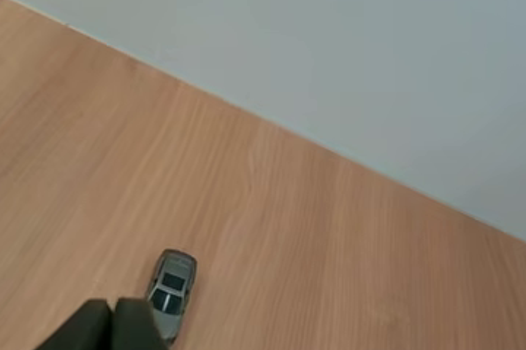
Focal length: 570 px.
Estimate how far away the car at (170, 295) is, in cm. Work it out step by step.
Physical span ≈ 2.5 cm
Endpoints: (148, 288), (187, 301)
Apparent span = √((187 − 148)² + (301 − 288)²) = 41 px
Distance = focal length × physical span ÷ apparent span = 570 × 2.5 ÷ 41 = 34.8 cm
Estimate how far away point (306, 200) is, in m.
0.48
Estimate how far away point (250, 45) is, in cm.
49.3
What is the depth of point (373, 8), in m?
0.44
